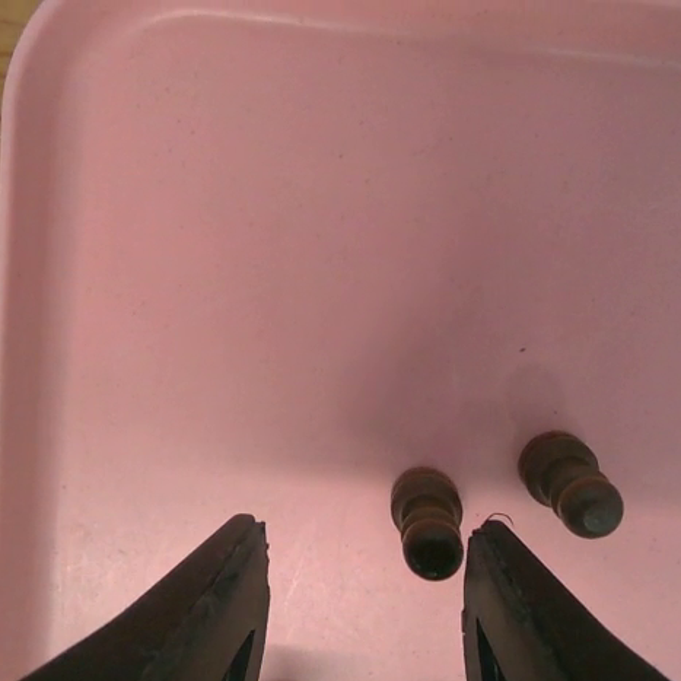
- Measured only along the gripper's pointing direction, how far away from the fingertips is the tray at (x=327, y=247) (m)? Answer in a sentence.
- The forward distance from the fingertips along the gripper's pointing direction to the tray at (x=327, y=247) is 0.046 metres.
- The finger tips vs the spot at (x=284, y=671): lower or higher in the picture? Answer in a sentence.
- In the picture, the finger tips appear higher than the spot at (x=284, y=671).
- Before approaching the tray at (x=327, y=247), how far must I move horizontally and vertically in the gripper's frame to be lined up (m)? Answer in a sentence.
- The sideways and vertical offset from the gripper's axis to the tray at (x=327, y=247) is 0.010 metres to the left and 0.039 metres up.
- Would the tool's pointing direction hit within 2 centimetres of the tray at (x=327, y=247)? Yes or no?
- no
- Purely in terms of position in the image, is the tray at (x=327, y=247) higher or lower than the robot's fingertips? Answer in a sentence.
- In the image, the tray at (x=327, y=247) appears higher than the robot's fingertips.
